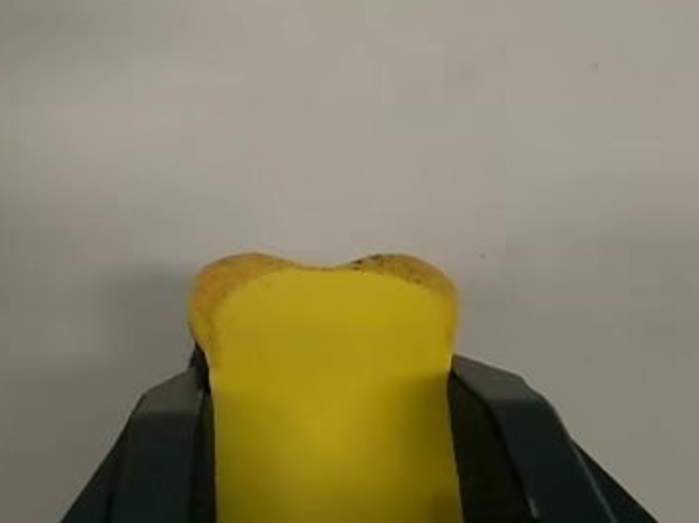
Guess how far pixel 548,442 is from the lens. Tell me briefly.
Its depth is about 7.6 cm.
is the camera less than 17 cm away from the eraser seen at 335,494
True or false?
True
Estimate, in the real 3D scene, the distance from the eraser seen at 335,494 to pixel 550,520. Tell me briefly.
About 2.5 cm apart.
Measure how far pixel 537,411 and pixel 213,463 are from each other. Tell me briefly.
It's about 3.5 cm.
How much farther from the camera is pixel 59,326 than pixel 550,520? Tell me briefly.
The gap is 4.0 cm.
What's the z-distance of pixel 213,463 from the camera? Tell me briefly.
Depth: 8.2 cm.
